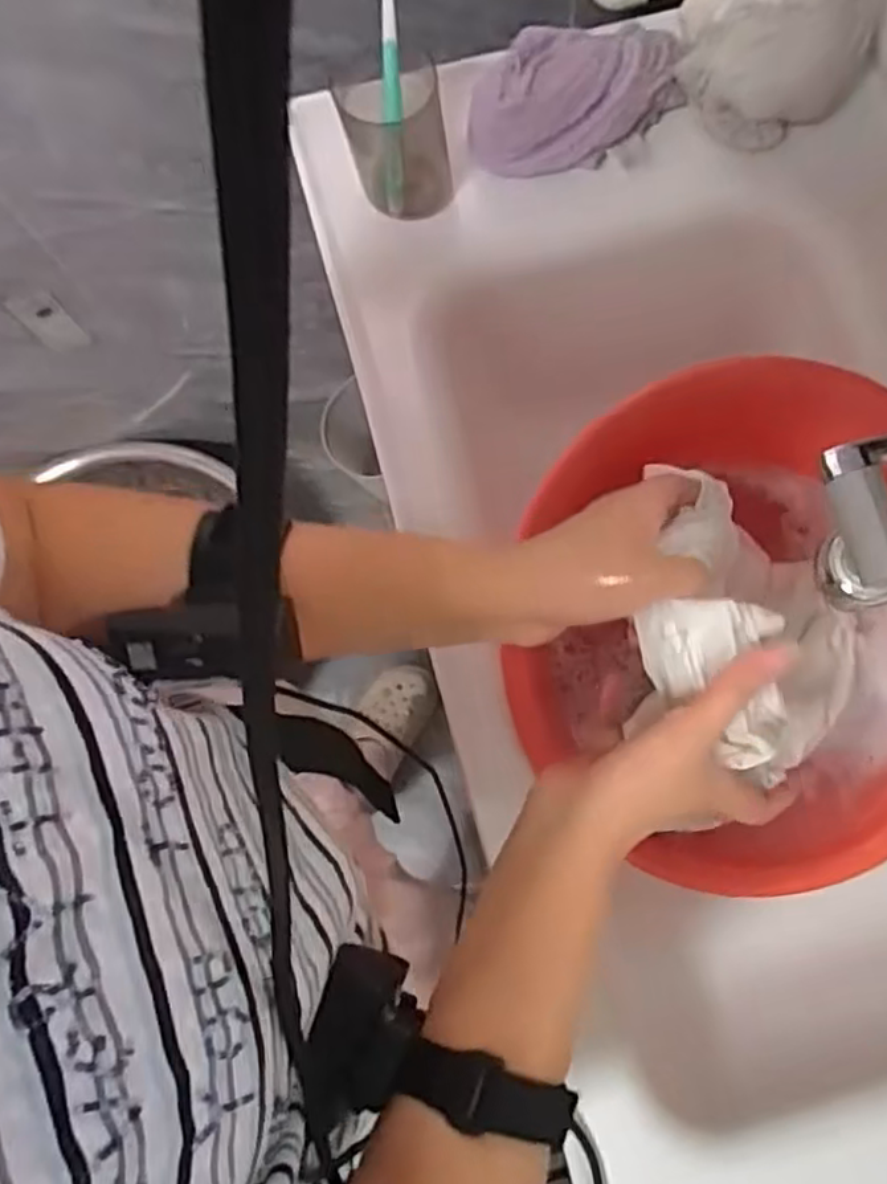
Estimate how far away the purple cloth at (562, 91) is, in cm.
65.5
